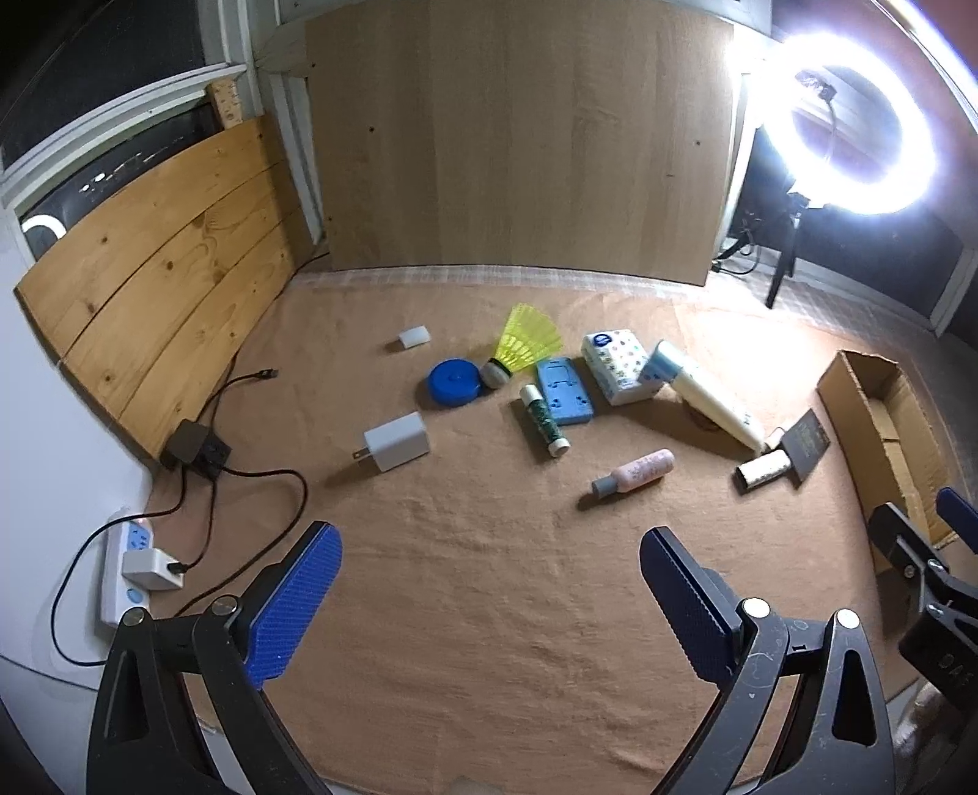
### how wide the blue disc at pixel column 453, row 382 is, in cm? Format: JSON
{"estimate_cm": 5.0}

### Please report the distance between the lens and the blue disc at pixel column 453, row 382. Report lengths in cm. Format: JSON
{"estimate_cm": 35.5}

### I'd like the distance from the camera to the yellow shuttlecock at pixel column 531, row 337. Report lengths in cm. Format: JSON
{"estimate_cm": 34.7}

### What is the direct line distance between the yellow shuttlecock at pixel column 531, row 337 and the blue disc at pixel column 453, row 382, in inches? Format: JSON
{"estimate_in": 3.3}

